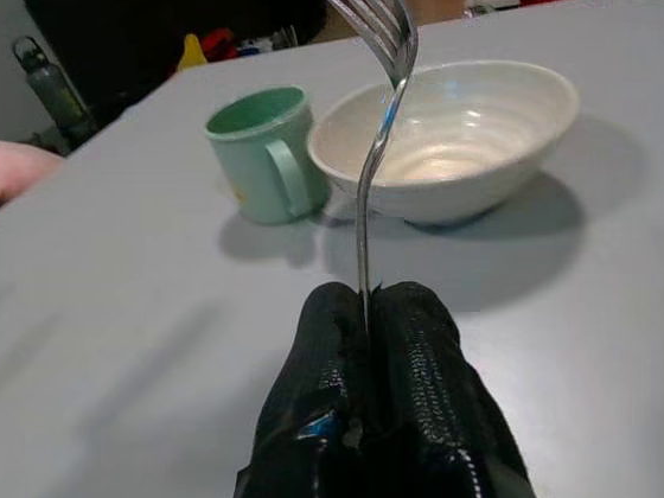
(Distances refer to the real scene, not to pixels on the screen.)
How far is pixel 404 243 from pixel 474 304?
0.225 ft

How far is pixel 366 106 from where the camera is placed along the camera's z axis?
0.350m

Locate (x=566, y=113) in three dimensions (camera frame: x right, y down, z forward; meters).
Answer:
(0.127, -0.074, 0.261)

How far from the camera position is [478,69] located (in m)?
0.327

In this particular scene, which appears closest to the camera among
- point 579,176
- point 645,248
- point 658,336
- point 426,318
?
point 426,318

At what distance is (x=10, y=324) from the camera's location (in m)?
0.375

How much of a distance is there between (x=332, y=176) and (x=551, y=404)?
0.166m

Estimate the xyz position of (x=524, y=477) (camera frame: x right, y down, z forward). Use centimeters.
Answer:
(2.5, 2.9, 6.1)

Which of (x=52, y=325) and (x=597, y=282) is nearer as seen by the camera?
(x=597, y=282)

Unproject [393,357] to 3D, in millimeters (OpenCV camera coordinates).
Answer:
(9, 16, 72)

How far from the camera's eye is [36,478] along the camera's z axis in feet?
0.835

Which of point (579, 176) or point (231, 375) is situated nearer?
point (231, 375)

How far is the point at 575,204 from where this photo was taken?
0.978ft

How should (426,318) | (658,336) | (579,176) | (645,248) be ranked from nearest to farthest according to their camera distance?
(426,318)
(658,336)
(645,248)
(579,176)

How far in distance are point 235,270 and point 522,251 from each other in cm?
19.0

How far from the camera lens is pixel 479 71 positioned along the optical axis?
327mm

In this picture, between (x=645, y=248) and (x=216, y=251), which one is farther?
(x=216, y=251)

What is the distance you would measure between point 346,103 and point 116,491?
0.276m

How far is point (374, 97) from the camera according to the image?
0.350 metres

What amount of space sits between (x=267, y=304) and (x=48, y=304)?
19.9 centimetres

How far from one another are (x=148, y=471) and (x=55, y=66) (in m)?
1.313

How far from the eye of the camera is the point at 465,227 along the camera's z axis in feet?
1.013

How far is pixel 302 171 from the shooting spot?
0.343 metres
